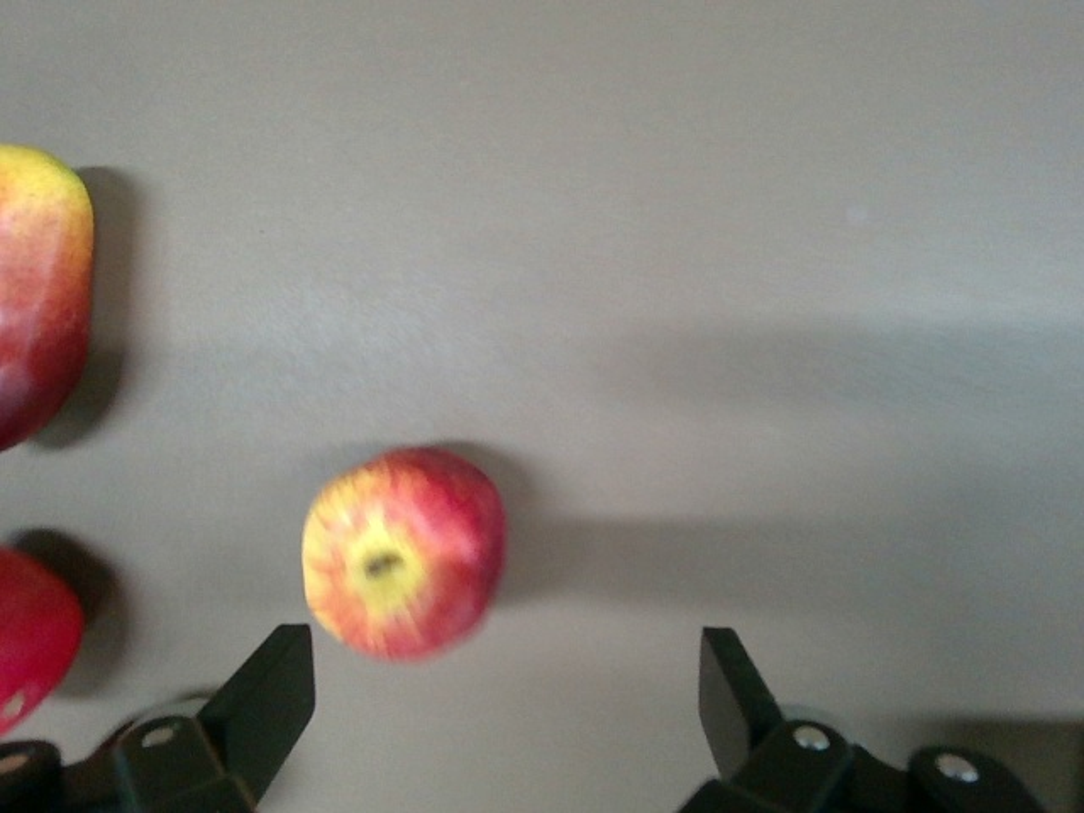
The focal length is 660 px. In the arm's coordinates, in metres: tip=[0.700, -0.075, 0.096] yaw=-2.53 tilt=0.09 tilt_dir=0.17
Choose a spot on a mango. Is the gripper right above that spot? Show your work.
Mango: pixel (38, 288)
Where the gripper would land: (543, 554)
Offset right in the image: about -0.179 m
Offset up in the image: about 0.107 m
Image right, in the arm's axes = (cos(yaw), sin(yaw)) = (cos(-2.53), sin(-2.53)) = (-0.819, -0.574)
Image up, in the arm's axes = (-sin(yaw), cos(yaw)) = (0.574, -0.819)
Move = offset right * image right + offset up * image up = -0.179 * (-0.819, -0.574) + 0.107 * (0.574, -0.819) = (0.208, 0.015) m
Target = tip + move = (0.700, -0.075) + (0.208, 0.015) = (0.908, -0.060) m
Distance to move = sqrt(0.208^2 + 0.015^2) = 0.209 m
Lined up (within 0.02 m)? 0.209 >= 0.02, so no
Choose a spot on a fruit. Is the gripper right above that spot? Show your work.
Fruit: pixel (29, 636)
Where the gripper would land: (543, 554)
Offset right in the image: about -0.193 m
Offset up in the image: about -0.022 m
Image right, in the arm's axes = (cos(yaw), sin(yaw)) = (cos(-2.53), sin(-2.53)) = (-0.819, -0.574)
Image up, in the arm's axes = (-sin(yaw), cos(yaw)) = (0.574, -0.819)
Move = offset right * image right + offset up * image up = -0.193 * (-0.819, -0.574) + (-0.022) * (0.574, -0.819) = (0.145, 0.129) m
Target = tip + move = (0.700, -0.075) + (0.145, 0.129) = (0.845, 0.054) m
Distance to move = sqrt(0.145^2 + 0.129^2) = 0.194 m
Lined up (within 0.02 m)? 0.194 >= 0.02, so no
